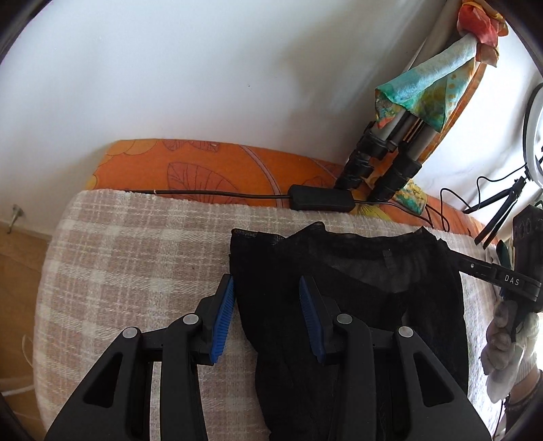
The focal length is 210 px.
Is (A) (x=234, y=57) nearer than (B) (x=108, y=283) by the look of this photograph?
No

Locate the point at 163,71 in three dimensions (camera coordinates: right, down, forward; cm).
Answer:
(-9.6, -13.5, 13.4)

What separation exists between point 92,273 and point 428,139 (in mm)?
294

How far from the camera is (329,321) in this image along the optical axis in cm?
7.7

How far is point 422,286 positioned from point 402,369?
0.167 meters

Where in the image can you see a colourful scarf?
(427, 88)

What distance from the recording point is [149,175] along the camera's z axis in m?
0.163

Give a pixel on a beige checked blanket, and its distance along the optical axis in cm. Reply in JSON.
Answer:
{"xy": [128, 244], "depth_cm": 12.1}

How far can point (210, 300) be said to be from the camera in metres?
0.091

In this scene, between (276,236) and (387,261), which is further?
(387,261)

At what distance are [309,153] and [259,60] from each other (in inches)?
4.86

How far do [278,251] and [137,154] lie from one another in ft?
0.564

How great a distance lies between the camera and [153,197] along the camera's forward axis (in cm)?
14.6

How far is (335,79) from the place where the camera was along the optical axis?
0.157 meters

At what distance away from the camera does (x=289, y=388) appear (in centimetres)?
9.2

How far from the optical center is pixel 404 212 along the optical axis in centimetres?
23.0

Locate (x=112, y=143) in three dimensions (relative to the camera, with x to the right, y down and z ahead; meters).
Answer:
(-0.185, -0.092, 0.181)

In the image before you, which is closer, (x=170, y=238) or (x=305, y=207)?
(x=170, y=238)

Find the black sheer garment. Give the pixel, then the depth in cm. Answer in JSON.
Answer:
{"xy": [339, 288], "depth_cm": 14.3}

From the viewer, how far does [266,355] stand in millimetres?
104
